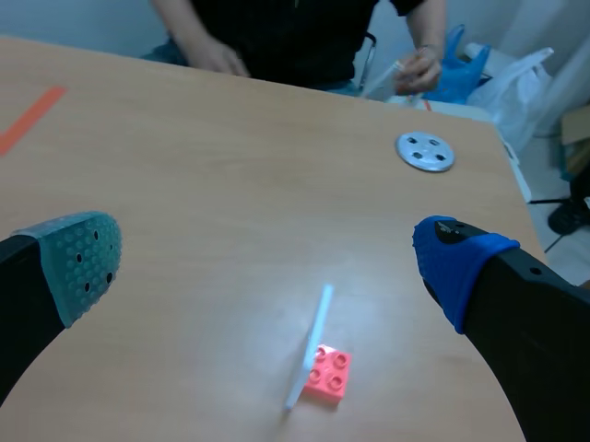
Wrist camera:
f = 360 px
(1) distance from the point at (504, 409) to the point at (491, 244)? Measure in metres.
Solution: 0.277 m
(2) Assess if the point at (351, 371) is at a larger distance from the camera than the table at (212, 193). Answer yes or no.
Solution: No
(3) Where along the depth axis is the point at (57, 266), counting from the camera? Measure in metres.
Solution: 0.085 m
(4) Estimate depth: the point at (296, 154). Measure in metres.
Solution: 0.446 m
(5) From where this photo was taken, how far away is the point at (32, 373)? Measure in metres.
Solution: 0.256 m
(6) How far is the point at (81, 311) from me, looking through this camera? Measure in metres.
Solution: 0.095 m
